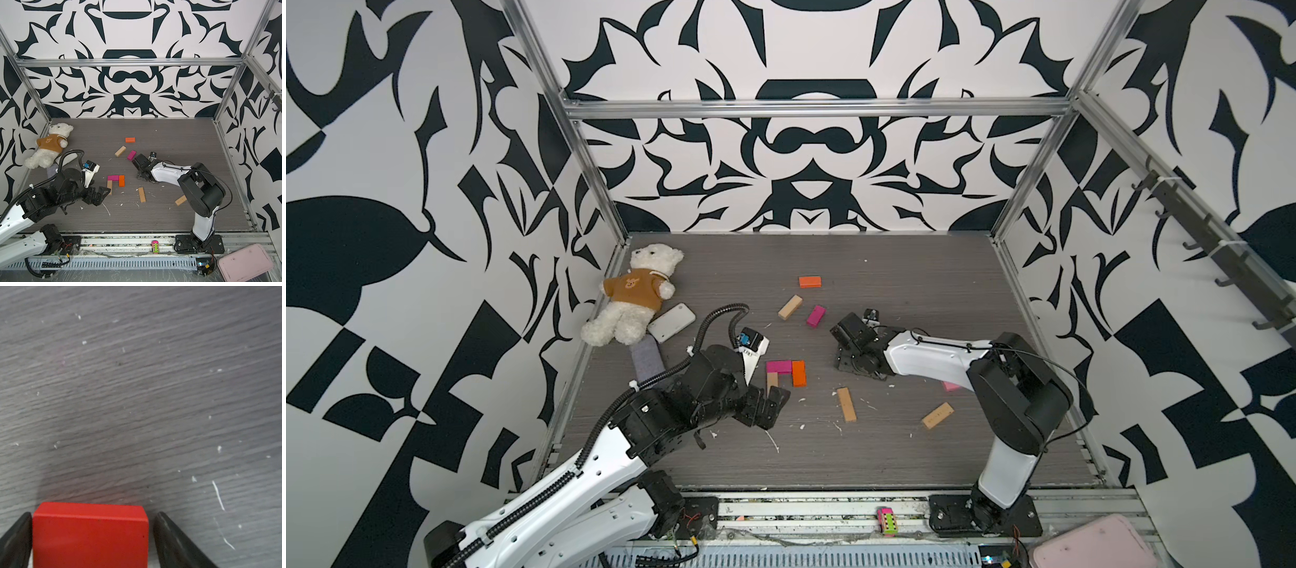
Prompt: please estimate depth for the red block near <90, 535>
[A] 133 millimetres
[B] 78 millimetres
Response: B

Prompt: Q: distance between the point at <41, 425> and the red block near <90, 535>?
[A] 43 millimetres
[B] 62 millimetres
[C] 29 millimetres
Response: B

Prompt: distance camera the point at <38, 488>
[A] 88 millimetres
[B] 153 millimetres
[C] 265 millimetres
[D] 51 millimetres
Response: A

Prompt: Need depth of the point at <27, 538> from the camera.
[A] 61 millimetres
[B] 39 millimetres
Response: A

